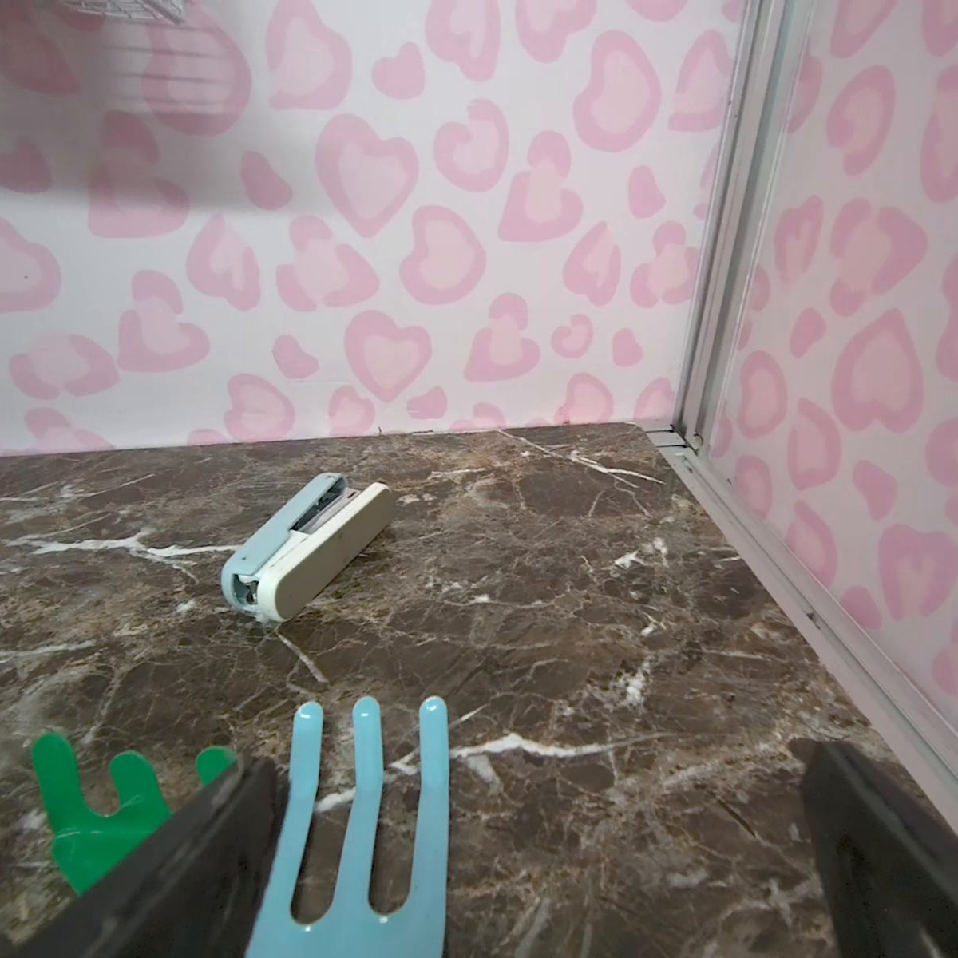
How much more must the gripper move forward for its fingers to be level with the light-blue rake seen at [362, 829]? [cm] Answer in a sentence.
That'd be 6.2 centimetres.
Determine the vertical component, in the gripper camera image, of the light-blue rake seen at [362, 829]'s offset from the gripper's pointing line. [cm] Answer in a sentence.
Shift 10.8 centimetres down to line up.
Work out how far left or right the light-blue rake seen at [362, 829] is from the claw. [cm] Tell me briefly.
6.7 centimetres to the left or so.
